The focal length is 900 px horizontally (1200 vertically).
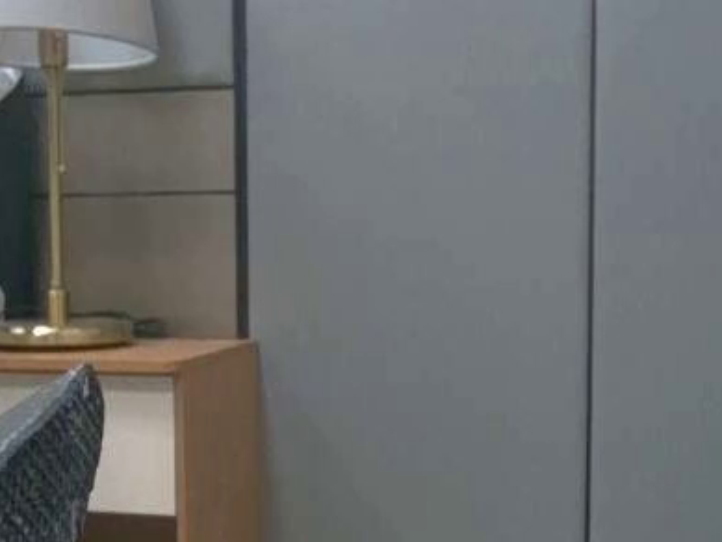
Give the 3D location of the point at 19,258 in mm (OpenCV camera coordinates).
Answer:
(-576, -13, 1558)

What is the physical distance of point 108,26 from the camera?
1.276 metres

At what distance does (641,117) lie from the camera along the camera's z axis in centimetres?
128.0

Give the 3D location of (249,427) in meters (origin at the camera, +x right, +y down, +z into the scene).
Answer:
(-0.178, 0.191, 1.455)

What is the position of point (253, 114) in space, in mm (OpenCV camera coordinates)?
(-165, -180, 1434)

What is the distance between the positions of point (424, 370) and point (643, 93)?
0.448 m

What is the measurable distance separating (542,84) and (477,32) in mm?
110

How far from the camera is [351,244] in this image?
1418mm

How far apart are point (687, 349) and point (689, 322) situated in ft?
0.102

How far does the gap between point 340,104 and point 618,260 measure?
0.451 m

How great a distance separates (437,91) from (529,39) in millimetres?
145

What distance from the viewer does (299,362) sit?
1.468 m

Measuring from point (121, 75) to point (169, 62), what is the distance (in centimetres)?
8.6

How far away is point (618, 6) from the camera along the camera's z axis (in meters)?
1.272

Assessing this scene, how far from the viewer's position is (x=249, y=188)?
1.451 meters

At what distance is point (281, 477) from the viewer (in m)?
1.503

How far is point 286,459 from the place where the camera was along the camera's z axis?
149.7cm

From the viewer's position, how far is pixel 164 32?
4.775 feet
